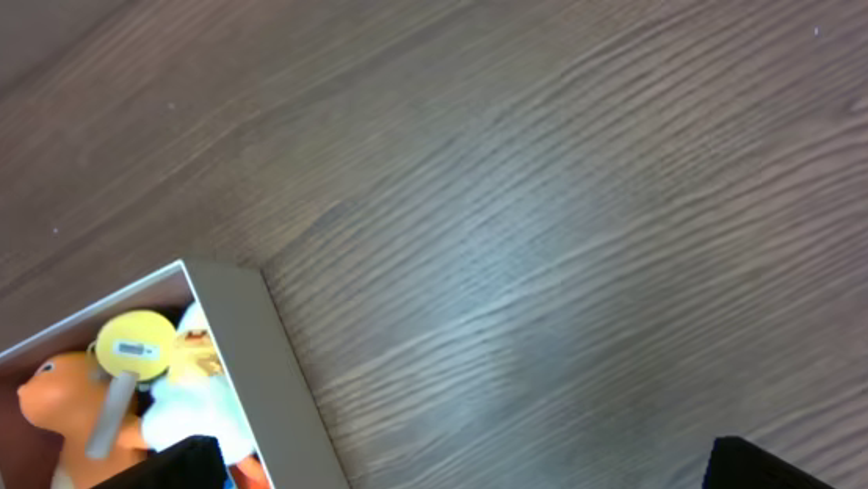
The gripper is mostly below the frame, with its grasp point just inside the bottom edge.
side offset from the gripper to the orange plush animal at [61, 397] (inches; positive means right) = -11.1
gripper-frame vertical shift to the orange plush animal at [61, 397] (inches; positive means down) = 6.0
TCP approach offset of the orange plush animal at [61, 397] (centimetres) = 21.7
